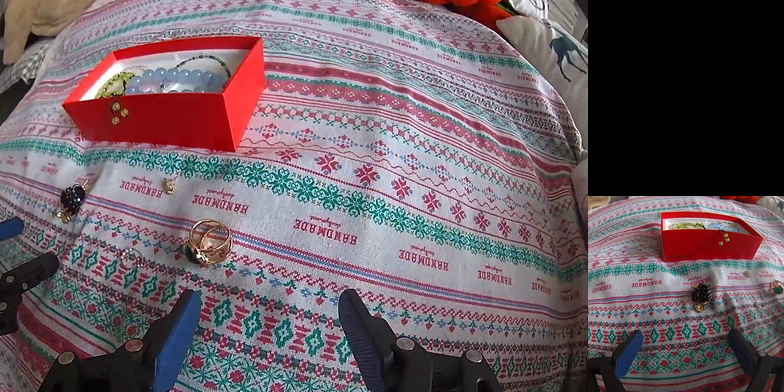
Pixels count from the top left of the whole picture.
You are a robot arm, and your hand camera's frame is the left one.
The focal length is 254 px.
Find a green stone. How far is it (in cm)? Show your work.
Position in the image: (209, 242)
Edges: (203, 264), (213, 219)
Size in pixels = √((213 - 203)² + (264 - 219)²) = 46 px
Real size ≈ 3.0 cm
Distance from the camera = focal length × real size / size in pixels = 254 × 3.0 / 46 = 16.6 cm
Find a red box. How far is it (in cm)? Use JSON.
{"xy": [171, 115], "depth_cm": 16.2}
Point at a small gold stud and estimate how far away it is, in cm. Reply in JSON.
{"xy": [170, 185], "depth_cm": 17.5}
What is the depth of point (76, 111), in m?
0.166
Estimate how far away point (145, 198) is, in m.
0.177
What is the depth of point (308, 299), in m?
0.144
